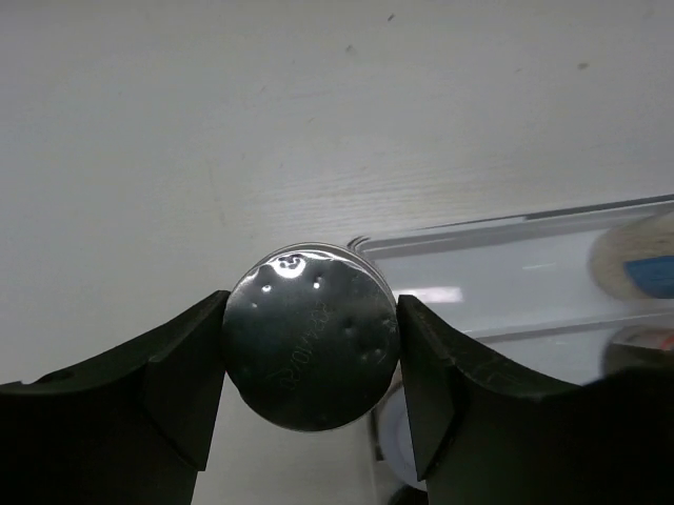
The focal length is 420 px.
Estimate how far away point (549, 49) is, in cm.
36.4
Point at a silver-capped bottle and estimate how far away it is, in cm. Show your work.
Position in the image: (312, 336)
Opposite edges: (310, 243), (310, 430)
Apparent span = 430 - 243 = 187 px
Physical span: about 5.7 cm
Distance from the camera = focal length * physical span / apparent span = 420 * 5.7 / 187 = 12.8 cm
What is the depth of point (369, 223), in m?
0.357
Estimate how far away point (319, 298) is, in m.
0.123
